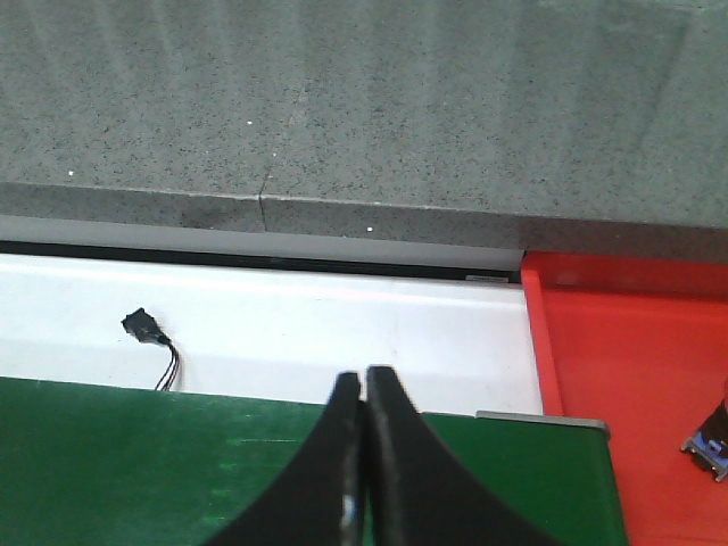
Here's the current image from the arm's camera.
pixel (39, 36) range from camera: 67.1 cm.
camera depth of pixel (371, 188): 46.1 cm.
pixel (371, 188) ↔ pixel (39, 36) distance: 49.4 cm.
